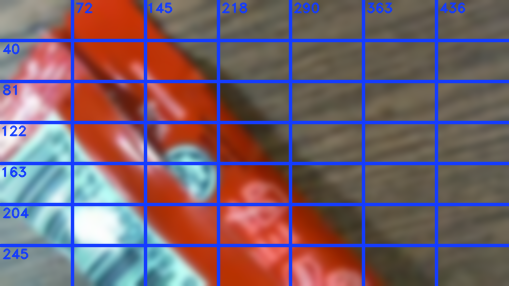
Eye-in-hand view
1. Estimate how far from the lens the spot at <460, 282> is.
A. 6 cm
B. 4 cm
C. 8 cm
C
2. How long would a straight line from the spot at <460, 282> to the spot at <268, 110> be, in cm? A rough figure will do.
3 cm
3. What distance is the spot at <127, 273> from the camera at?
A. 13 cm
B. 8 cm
B
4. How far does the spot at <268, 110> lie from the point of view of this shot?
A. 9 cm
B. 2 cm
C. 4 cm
A
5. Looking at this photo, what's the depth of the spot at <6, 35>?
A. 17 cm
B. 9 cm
B
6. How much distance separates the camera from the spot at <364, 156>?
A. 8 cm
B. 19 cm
A
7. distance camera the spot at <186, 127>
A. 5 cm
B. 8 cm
B
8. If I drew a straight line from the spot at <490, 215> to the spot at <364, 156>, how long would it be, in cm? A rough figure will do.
2 cm
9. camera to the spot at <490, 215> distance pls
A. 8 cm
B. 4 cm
A
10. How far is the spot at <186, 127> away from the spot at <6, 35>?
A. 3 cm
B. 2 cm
A
